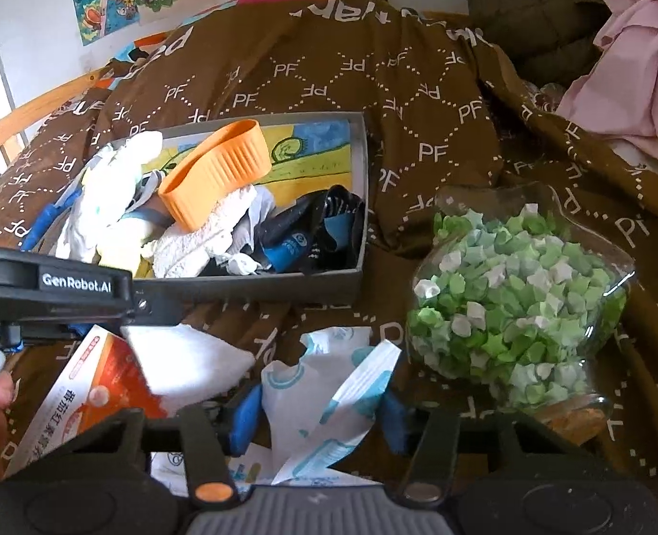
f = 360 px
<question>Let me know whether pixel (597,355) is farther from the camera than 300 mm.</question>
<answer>no</answer>
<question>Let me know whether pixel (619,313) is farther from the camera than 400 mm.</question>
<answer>no</answer>
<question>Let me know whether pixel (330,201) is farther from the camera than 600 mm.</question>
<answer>no</answer>
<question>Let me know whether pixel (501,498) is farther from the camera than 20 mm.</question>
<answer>yes</answer>
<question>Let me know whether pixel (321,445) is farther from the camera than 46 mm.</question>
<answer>yes</answer>
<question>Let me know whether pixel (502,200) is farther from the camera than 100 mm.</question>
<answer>yes</answer>
